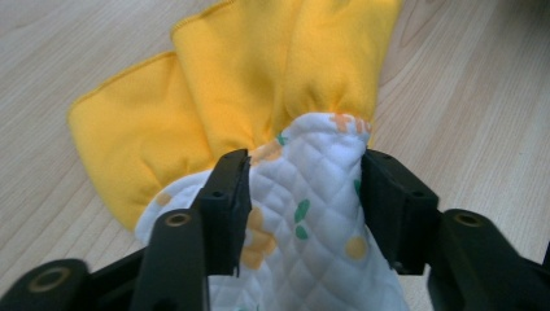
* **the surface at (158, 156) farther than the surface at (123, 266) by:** 6.5 cm
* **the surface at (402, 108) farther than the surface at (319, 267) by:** 9.9 cm
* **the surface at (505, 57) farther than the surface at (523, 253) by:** 3.9 cm
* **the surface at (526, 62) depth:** 20.1 cm
